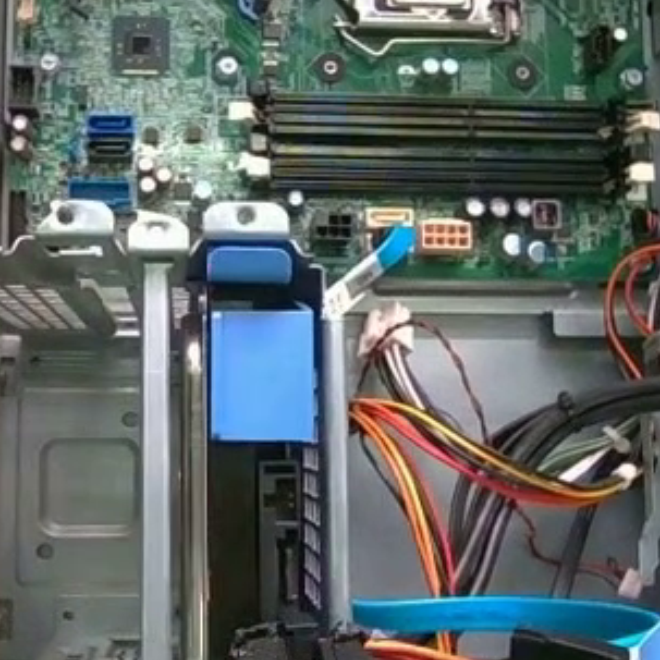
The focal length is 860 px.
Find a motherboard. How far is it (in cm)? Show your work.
Position in the image: (360, 18)
Opposite edges: (14, 44), (641, 44)
Size in pixels = 641 - 14 = 627 px
Physical size ≈ 24.7 cm
Depth = focal length · physical size / size in pixels = 860 · 24.7 / 627 = 33.9 cm
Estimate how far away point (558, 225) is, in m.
0.326
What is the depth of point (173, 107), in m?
0.327
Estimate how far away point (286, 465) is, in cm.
17.9
